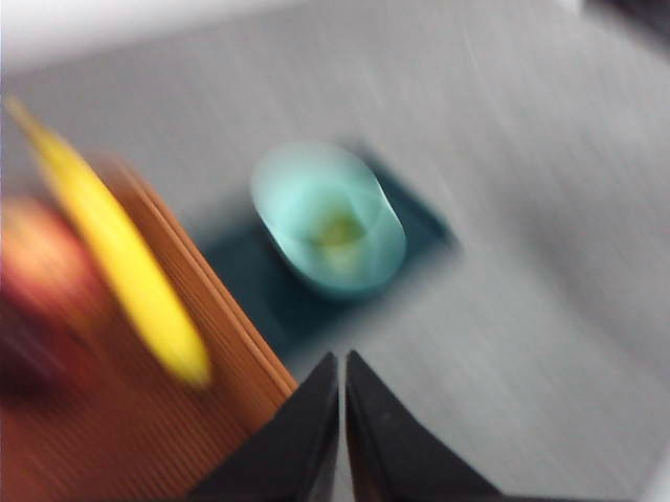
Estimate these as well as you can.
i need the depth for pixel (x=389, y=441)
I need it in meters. 0.079 meters or so.
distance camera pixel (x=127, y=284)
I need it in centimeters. Around 37.8 centimeters.
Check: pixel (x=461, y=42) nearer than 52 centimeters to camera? no
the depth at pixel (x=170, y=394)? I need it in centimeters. 37.1 centimeters.
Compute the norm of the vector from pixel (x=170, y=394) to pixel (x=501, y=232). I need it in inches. ~14.9 inches
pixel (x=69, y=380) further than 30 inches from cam no
